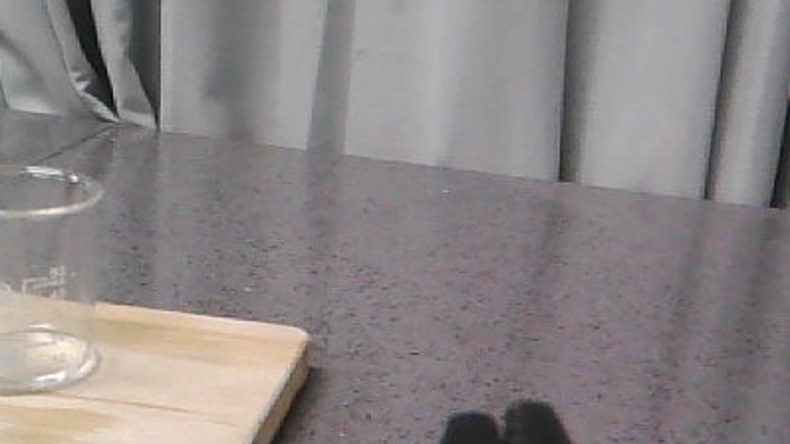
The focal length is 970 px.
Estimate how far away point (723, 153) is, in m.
0.722
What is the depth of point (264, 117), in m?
0.732
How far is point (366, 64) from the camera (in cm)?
73.4
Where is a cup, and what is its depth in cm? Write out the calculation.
Location: (18, 228)
Edge pixels: (10, 167), (10, 391)
Size in the image = 391 - 167 = 224 px
Physical size ≈ 7.4 cm
Depth = focal length · physical size / size in the image = 970 · 7.4 / 224 = 32.0 cm
